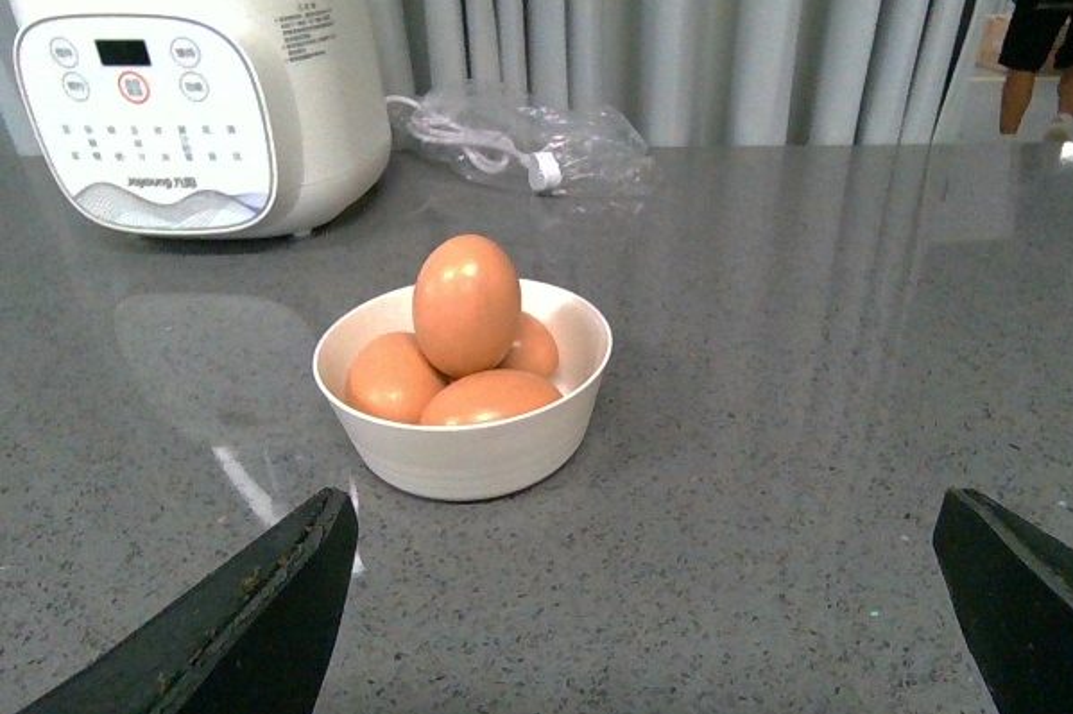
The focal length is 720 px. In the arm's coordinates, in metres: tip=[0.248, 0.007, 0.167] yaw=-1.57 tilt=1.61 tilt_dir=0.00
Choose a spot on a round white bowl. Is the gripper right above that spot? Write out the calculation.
Round white bowl: pixel (484, 460)
Going straight down, the gripper lands: below the picture
Offset right in the picture: about -0.042 m
Offset up in the picture: about 0.125 m
Picture right, in the arm's axes = (cos(yaw), sin(yaw)) = (cos(-1.57), sin(-1.57)) = (0.001, -1.000)
Picture up, in the arm's axes = (-sin(yaw), cos(yaw)) = (1.000, 0.001)
Move = offset right * picture right + offset up * picture up = -0.042 * (0.001, -1.000) + 0.125 * (1.000, 0.001) = (0.125, 0.042) m
Goal = tip + move = (0.248, 0.007) + (0.125, 0.042) = (0.373, 0.049) m
Distance to move = sqrt(0.125^2 + 0.042^2) = 0.132 m
Lined up (within 0.02 m)? 0.132 >= 0.02, so no
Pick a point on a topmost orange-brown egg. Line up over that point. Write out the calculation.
Topmost orange-brown egg: pixel (468, 287)
Going straight down, the gripper lands: below the picture
Offset right in the picture: about -0.048 m
Offset up in the picture: about 0.165 m
Picture right, in the arm's axes = (cos(yaw), sin(yaw)) = (cos(-1.57), sin(-1.57)) = (0.001, -1.000)
Picture up, in the arm's axes = (-sin(yaw), cos(yaw)) = (1.000, 0.001)
Move = offset right * picture right + offset up * picture up = -0.048 * (0.001, -1.000) + 0.165 * (1.000, 0.001) = (0.165, 0.048) m
Goal = tip + move = (0.248, 0.007) + (0.165, 0.048) = (0.413, 0.055) m
Distance to move = sqrt(0.165^2 + 0.048^2) = 0.172 m
Lined up before moving (within 0.02 m)? 0.172 >= 0.02, so no
